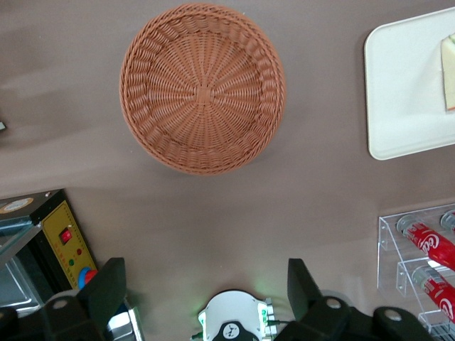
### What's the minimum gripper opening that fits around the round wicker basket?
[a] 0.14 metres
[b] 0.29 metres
[b] 0.29 metres

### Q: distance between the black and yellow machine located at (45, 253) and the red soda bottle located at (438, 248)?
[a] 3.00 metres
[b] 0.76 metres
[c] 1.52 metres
[b] 0.76 metres

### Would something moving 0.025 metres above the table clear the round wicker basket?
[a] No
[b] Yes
[a] No

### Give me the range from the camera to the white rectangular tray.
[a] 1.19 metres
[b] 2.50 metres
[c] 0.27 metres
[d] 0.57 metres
[d] 0.57 metres

